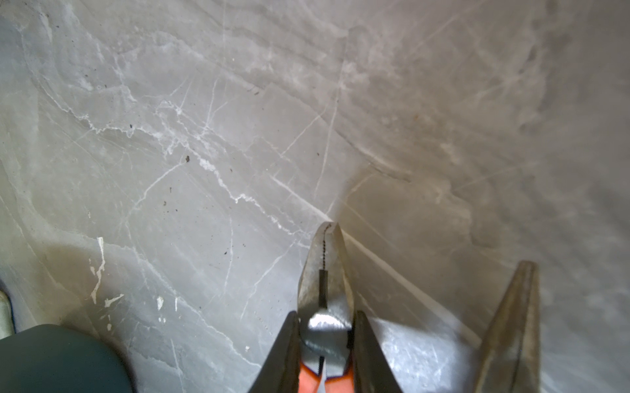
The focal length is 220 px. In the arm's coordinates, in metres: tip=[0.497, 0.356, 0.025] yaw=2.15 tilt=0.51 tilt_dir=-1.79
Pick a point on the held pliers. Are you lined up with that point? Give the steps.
Held pliers: pixel (323, 289)
Going straight down, the gripper lands at: (323, 323)
Gap right in the image: about 0.004 m
Gap up in the image: about 0.021 m
Image right, in the arm's axes = (cos(yaw), sin(yaw)) = (cos(2.15), sin(2.15)) = (-0.547, 0.837)
Image up, in the arm's axes = (-sin(yaw), cos(yaw)) = (-0.837, -0.547)
Move = gap right * image right + gap up * image up = 0.004 * (-0.547, 0.837) + 0.021 * (-0.837, -0.547) = (-0.020, -0.008) m
Target = tip + move = (0.497, 0.356) + (-0.020, -0.008) = (0.477, 0.348) m
Length of the move = sqrt((-0.020)^2 + (-0.008)^2) = 0.022 m
Lined up (within 0.02 m)? 0.022 >= 0.02, so no
